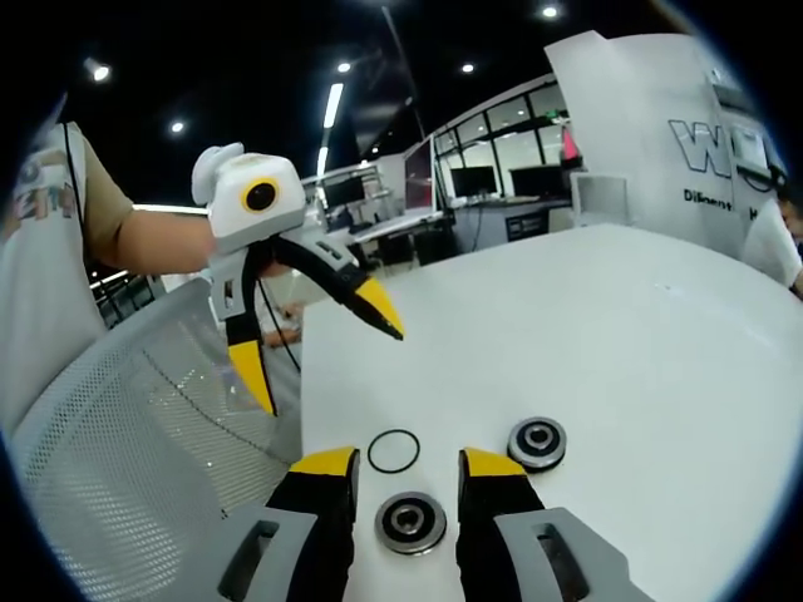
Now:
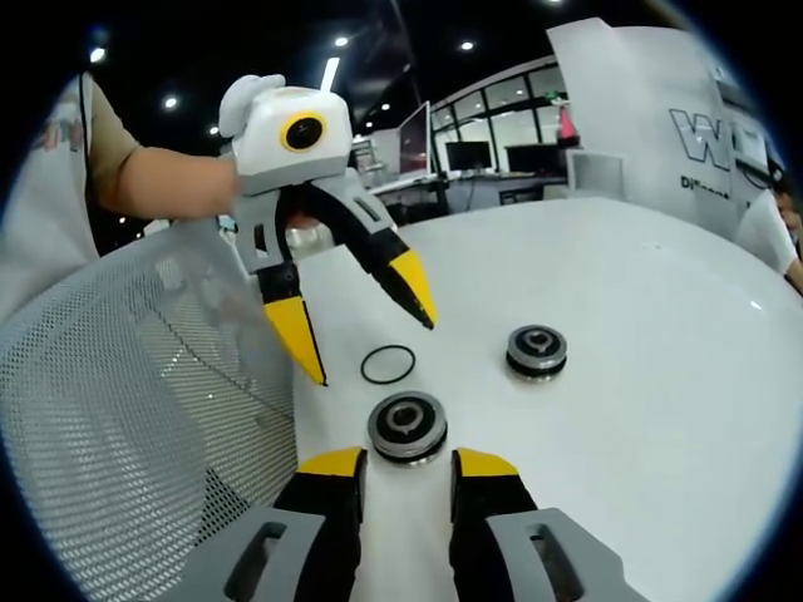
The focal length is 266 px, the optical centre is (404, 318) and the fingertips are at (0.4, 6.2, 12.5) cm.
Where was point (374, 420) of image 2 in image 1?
[380, 519]
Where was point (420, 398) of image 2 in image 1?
[422, 499]
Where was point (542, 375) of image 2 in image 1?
[540, 471]
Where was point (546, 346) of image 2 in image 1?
[546, 444]
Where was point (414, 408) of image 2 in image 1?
[416, 511]
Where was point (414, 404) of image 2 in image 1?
[416, 507]
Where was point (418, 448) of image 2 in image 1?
[421, 545]
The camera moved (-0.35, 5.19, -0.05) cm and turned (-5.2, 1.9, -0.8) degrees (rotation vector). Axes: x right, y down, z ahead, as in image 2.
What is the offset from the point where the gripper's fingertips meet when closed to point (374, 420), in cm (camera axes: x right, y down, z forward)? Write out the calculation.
In image 1: (380, 519)
Lens distortion: too large to triangulate
Depth by eye ≈ 13.3 cm
Right of the camera ≈ -1.6 cm
Down from the camera ≈ 5.4 cm
From the fingertips = (right, down, depth) − fingertips = (-1.6, 5.4, 13.3) − (0.4, 6.2, 12.5) = (-2.0, -0.8, 0.8) cm
Between the fingers? maybe
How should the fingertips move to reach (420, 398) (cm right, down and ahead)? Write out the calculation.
In image 1: (422, 499)
Lens distortion: too large to triangulate
Depth by eye ≈ 14.1 cm
Right of the camera ≈ 0.9 cm
Down from the camera ≈ 4.4 cm
From the fingertips = (right, down, depth) − fingertips = (0.9, 4.4, 14.1) − (0.4, 6.2, 12.5) = (0.5, -1.8, 1.6) cm
Between the fingers? no
